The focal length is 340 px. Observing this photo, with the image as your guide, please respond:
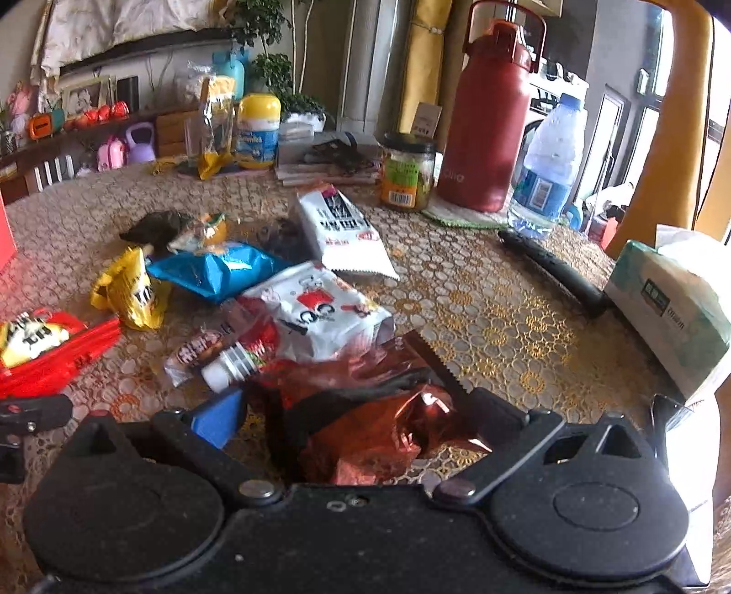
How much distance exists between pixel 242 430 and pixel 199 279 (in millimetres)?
96

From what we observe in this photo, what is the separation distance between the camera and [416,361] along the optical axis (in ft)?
0.52

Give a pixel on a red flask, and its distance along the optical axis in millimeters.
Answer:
[489, 119], 344 millimeters

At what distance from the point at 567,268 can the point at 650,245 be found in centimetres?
43.4

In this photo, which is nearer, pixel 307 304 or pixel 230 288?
pixel 307 304

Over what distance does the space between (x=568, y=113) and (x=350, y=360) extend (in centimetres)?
37.1

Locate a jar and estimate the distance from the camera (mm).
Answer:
(407, 172), 348 mm

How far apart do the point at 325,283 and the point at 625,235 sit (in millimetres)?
697

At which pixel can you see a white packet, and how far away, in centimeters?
[338,229], 24.9 centimeters

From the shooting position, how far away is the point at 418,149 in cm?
33.6

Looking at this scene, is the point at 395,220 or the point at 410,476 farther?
the point at 395,220

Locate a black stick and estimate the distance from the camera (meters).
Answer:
[553,270], 0.299 meters

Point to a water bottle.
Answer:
[548, 165]

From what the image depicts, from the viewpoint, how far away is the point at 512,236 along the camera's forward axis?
34.3 centimetres

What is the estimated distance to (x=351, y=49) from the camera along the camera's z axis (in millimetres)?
1242

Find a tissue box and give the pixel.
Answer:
(672,306)

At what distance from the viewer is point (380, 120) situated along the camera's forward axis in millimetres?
1422

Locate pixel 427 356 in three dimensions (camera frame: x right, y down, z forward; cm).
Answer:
(3.4, 2.2, 16.6)

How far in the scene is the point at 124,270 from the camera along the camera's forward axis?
18.2 cm

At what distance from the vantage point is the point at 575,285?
28.0 cm

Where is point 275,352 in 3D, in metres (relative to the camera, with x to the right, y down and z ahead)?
(-0.043, 0.021, 0.173)

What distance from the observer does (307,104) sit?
1.38 meters

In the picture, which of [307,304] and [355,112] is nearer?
[307,304]
